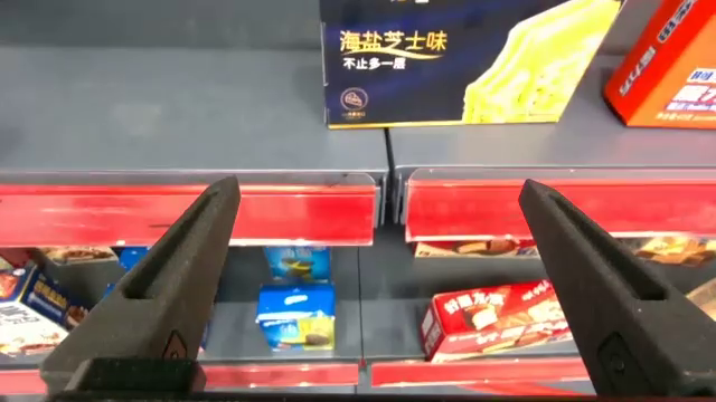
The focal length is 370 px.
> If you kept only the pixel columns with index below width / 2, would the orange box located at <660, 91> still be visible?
no
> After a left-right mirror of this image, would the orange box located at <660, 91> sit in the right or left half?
left
